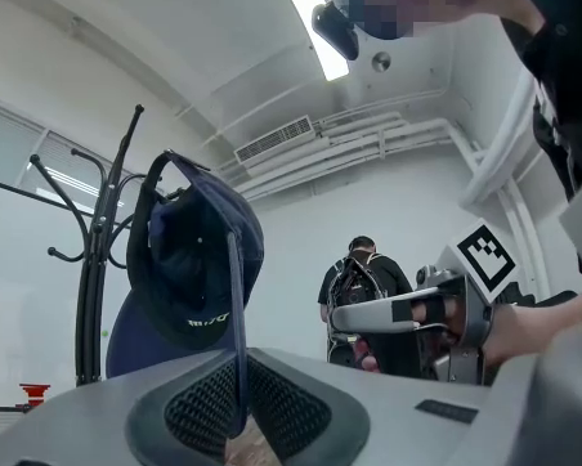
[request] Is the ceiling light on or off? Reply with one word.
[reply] On
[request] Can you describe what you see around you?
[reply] I'm in a white-walled room with pipes and a vent near the ceiling, and a dark blue cap is right in front of my gripper. A dark coat stand is on the left, and a person wearing a backpack stands facing away in the background. On the right, an arm is beside a grey device with a black-and-white square marker.
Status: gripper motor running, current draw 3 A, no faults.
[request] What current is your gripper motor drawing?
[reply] My gripper motor is drawing 3 A.
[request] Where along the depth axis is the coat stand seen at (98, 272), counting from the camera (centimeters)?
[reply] 25 cm
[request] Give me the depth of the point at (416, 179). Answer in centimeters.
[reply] 216 cm
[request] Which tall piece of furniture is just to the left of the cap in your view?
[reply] A dark coat stand
